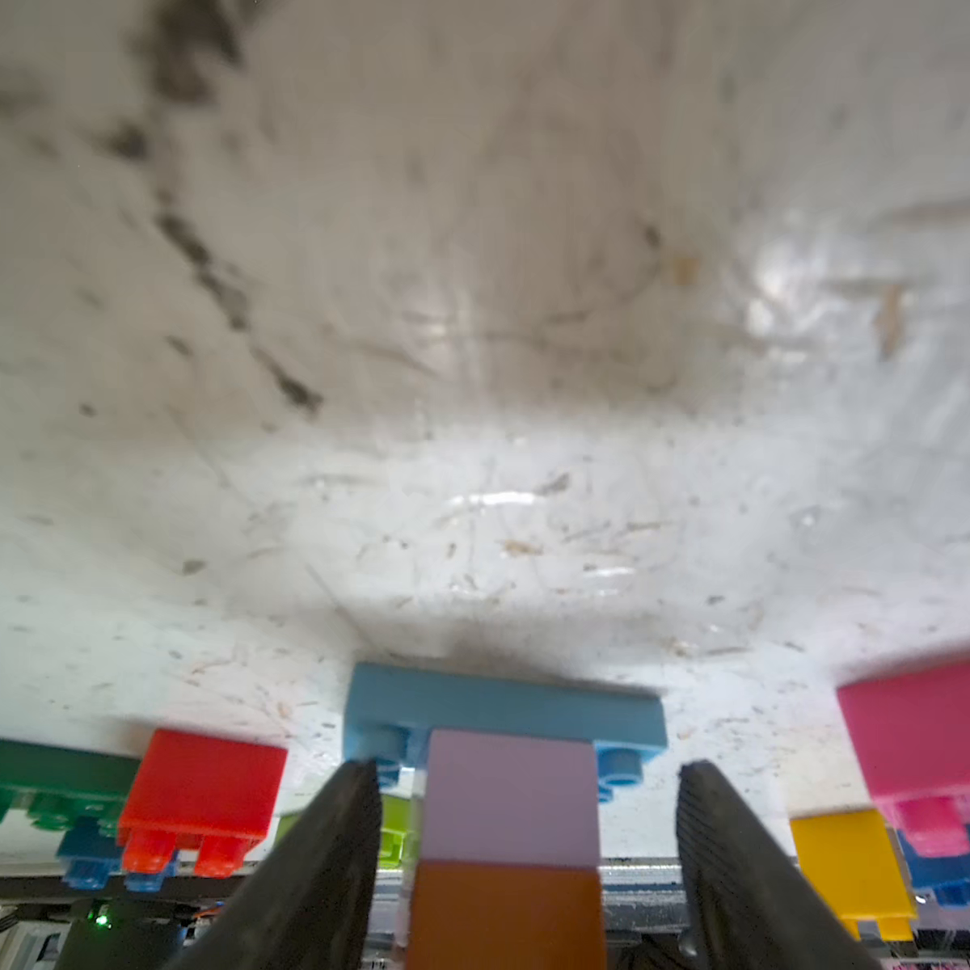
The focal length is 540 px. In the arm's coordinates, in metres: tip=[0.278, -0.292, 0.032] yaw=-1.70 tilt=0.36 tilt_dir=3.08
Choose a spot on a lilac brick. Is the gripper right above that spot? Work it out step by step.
Lilac brick: at (511, 793)
Spot straight below the gripper: (528, 790)
Offset right in the image ≈ -0.003 m
Offset up in the image ≈ 0.001 m
Image right, in the arm's axes = (cos(yaw), sin(yaw)) = (cos(-1.70), sin(-1.70)) = (-0.129, -0.992)
Image up, in the arm's axes = (-sin(yaw), cos(yaw)) = (0.992, -0.129)
Move = offset right × image right + offset up × image up = -0.003 × (-0.129, -0.992) + 0.001 × (0.992, -0.129) = (0.001, 0.003) m
New position = tip + move = (0.278, -0.292) + (0.001, 0.003) = (0.279, -0.289) m
Distance to move = √(0.001² + 0.003²) = 0.003 m
Lined up (within 0.02 m)? 0.003 < 0.02, so yes
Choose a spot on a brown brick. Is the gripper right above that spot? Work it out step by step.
Brown brick: at (505, 915)
Spot straight below the gripper: (528, 790)
Offset right in the image ≈ -0.004 m
Offset up in the image ≈ -0.002 m
Image right, in the arm's axes = (cos(yaw), sin(yaw)) = (cos(-1.70), sin(-1.70)) = (-0.129, -0.992)
Image up, in the arm's axes = (-sin(yaw), cos(yaw)) = (0.992, -0.129)
Move = offset right × image right + offset up × image up = -0.004 × (-0.129, -0.992) + (-0.002) × (0.992, -0.129) = (-0.001, 0.004) m
New position = tip + move = (0.278, -0.292) + (-0.001, 0.004) = (0.277, -0.288) m
Distance to move = √((-0.001)² + 0.004²) = 0.004 m
Lined up (within 0.02 m)? 0.004 < 0.02, so yes
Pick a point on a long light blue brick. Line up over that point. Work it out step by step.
Long light blue brick: at (503, 701)
Spot straight below the gripper: (528, 790)
Offset right in the image ≈ -0.004 m
Offset up in the image ≈ 0.003 m
Image right, in the arm's axes = (cos(yaw), sin(yaw)) = (cos(-1.70), sin(-1.70)) = (-0.129, -0.992)
Image up, in the arm's axes = (-sin(yaw), cos(yaw)) = (0.992, -0.129)
Move = offset right × image right + offset up × image up = -0.004 × (-0.129, -0.992) + 0.003 × (0.992, -0.129) = (0.003, 0.004) m
New position = tip + move = (0.278, -0.292) + (0.003, 0.004) = (0.281, -0.288) m
Distance to move = √(0.003² + 0.004²) = 0.005 m
Lined up before moving (within 0.02 m)? 0.005 < 0.02, so yes
